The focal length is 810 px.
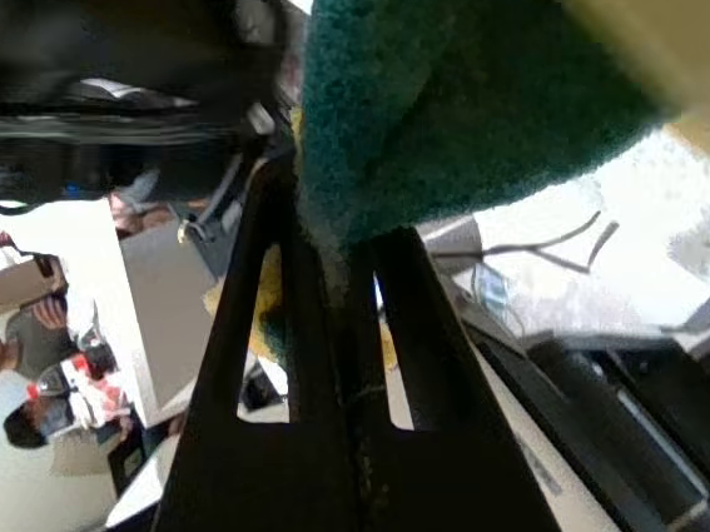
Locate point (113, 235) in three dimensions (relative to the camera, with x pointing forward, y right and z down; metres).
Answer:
(1.458, -0.452, -0.055)

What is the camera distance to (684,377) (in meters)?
0.856

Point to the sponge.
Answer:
(441,88)

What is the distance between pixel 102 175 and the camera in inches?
20.75

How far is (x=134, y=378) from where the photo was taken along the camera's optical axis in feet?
5.564

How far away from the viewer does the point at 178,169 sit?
0.568m

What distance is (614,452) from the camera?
53.0cm

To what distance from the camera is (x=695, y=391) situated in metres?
0.846

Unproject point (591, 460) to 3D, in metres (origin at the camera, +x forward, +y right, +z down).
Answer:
(0.492, 0.133, 0.110)

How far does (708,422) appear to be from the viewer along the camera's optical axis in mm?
803

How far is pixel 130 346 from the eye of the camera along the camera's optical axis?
1.647 metres
